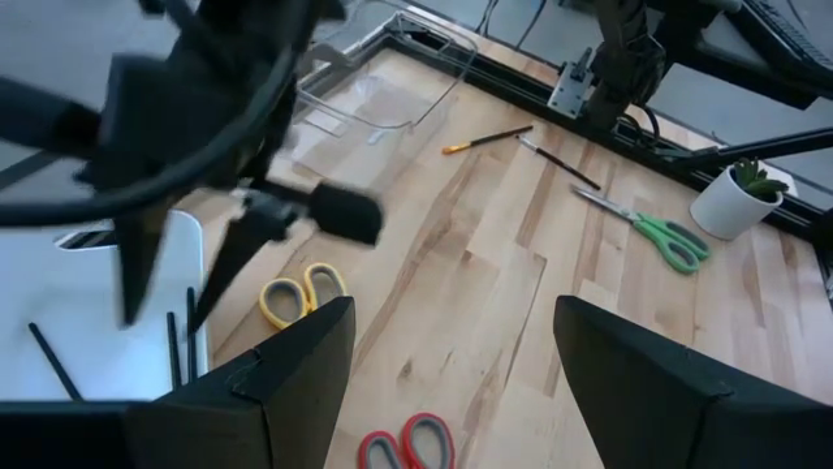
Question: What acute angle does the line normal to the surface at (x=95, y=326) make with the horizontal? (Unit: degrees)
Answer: 89

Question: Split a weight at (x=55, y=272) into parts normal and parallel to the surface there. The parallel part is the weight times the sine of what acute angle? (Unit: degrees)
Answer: 84

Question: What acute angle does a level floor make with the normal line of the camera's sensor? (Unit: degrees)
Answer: 49

